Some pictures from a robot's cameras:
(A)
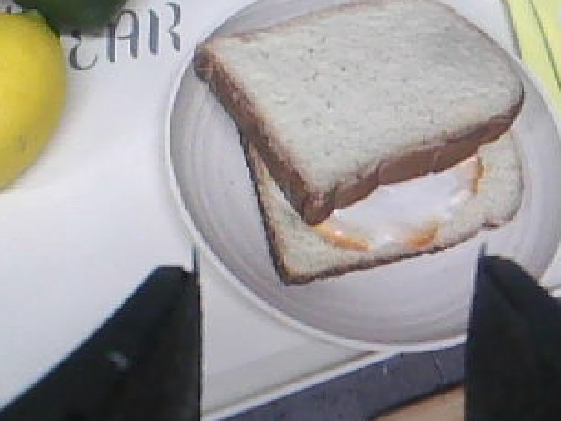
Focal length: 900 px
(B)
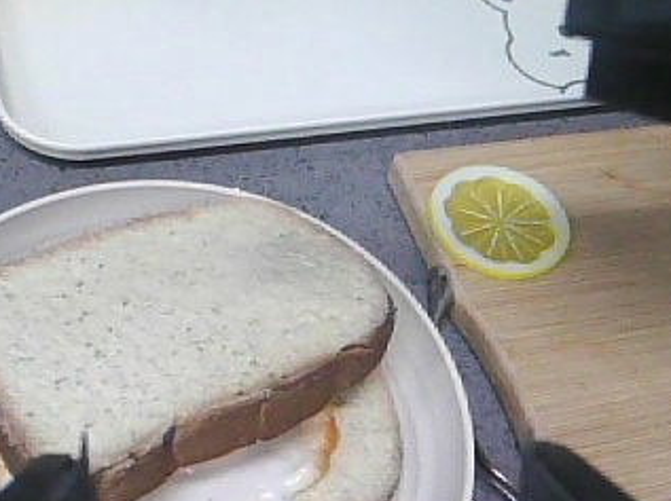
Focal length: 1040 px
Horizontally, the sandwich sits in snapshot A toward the right.
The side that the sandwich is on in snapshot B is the left.
